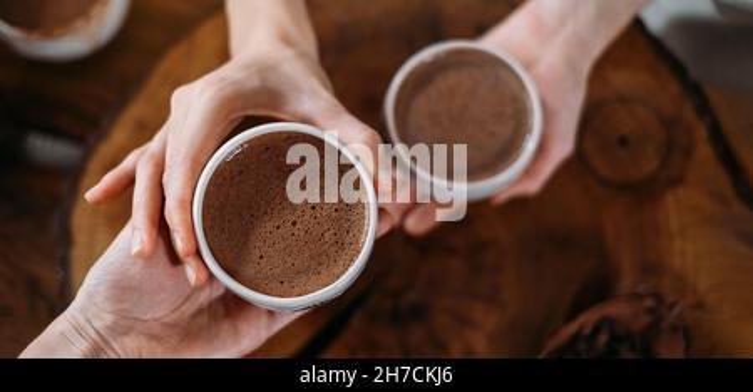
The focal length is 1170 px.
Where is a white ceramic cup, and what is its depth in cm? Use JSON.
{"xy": [270, 299], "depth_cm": 52.8}
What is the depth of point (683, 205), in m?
0.632
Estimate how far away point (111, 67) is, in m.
0.646
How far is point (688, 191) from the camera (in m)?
0.634
